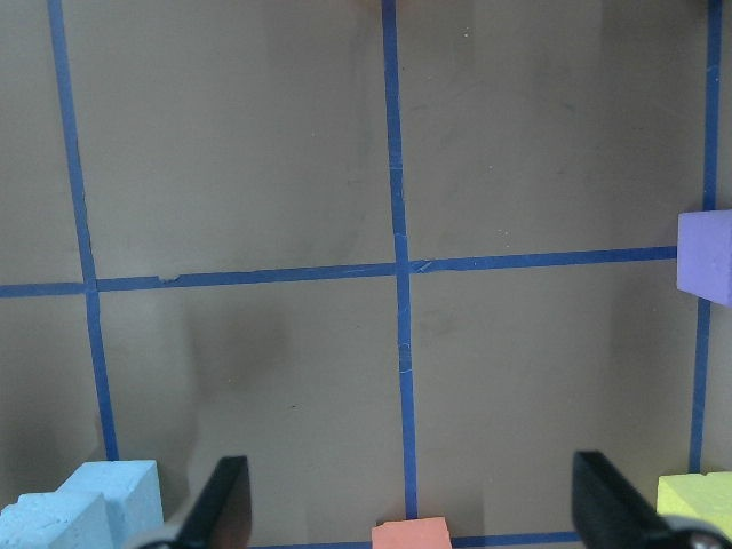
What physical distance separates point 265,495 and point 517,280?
274 millimetres

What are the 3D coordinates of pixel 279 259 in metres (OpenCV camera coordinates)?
(-0.069, -0.012, 0.415)

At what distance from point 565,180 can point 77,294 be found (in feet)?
1.28

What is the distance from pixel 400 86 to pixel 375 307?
168 millimetres

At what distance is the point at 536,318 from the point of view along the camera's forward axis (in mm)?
422

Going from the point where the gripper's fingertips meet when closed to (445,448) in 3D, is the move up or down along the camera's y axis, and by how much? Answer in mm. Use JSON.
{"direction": "down", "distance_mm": 87}

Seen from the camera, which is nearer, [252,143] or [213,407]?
[252,143]

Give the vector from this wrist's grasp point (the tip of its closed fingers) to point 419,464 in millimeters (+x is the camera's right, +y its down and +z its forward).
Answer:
(31, 101, 283)

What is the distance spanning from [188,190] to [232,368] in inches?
5.72

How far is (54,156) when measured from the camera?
0.40 m

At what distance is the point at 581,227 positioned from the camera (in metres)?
0.41

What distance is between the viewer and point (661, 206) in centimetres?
40.8

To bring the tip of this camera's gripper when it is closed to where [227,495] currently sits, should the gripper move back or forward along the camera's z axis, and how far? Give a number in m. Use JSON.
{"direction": "back", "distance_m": 0.036}

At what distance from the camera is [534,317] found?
1.385 ft

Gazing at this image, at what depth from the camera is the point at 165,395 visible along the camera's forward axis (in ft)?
1.42

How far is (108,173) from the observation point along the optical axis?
40.6 cm

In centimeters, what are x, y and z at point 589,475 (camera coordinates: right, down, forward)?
(5.6, 5.1, 13.4)

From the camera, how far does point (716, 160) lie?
40.2 cm

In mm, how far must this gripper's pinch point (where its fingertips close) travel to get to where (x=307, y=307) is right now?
270

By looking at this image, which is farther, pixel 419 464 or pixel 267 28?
pixel 419 464

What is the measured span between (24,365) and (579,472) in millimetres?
444

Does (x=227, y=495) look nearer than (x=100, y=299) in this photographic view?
Yes

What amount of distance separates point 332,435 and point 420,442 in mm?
73

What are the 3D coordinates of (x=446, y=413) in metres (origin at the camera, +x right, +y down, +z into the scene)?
(0.064, 0.114, 0.436)

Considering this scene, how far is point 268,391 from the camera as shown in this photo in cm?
43.3
